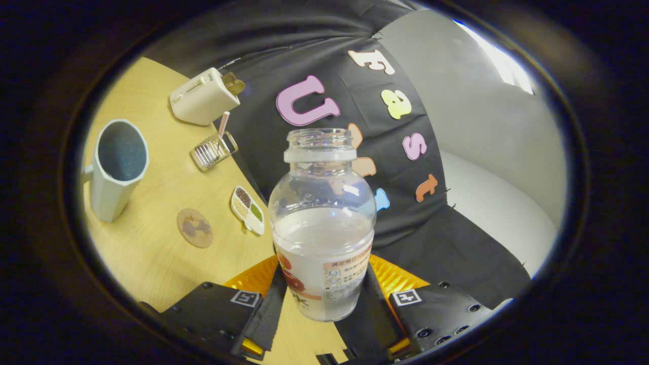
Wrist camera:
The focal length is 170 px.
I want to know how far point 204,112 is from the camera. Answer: About 31.9 cm.
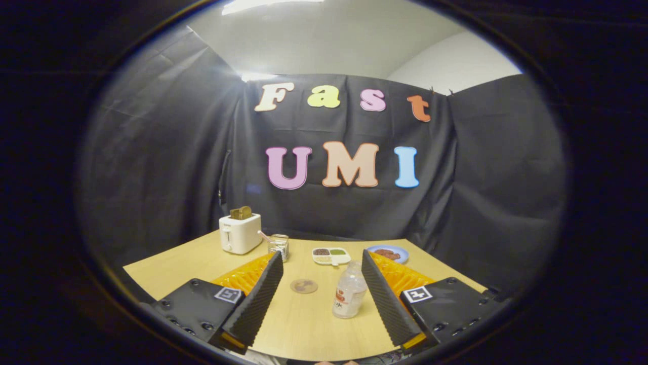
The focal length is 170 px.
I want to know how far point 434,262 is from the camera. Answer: About 50.4 cm.
